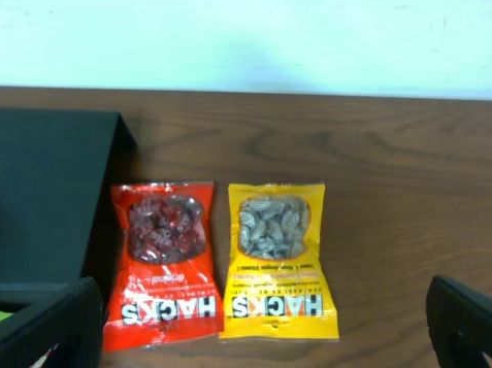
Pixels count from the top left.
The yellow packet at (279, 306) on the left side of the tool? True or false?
False.
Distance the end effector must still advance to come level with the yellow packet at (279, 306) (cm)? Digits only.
17.7
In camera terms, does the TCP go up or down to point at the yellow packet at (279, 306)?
down
